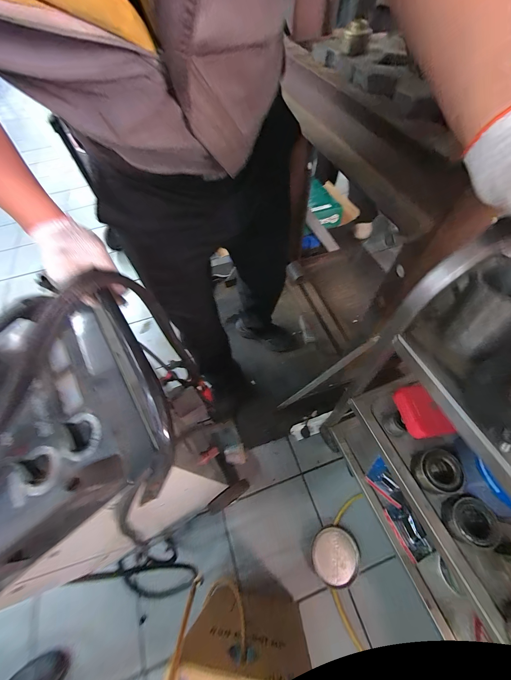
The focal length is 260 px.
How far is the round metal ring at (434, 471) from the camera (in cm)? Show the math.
Edges: (410, 471), (463, 471)
Physical size ≈ 10.3 cm
Size in the image = 463 - 410 = 53 px
Distance = focal length · physical size / size in the image = 260 · 10.3 / 53 = 50.5 cm
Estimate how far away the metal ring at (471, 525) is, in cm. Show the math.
Edges: (443, 522), (498, 522)
Physical size ≈ 10.0 cm
Size in the image = 498 - 443 = 55 px
Distance = focal length · physical size / size in the image = 260 · 10.0 / 55 = 47.3 cm
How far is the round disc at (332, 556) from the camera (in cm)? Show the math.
Edges: (335, 524), (335, 589)
Physical size ≈ 20.4 cm
Size in the image = 589 - 524 = 65 px
Distance = focal length · physical size / size in the image = 260 · 20.4 / 65 = 81.6 cm
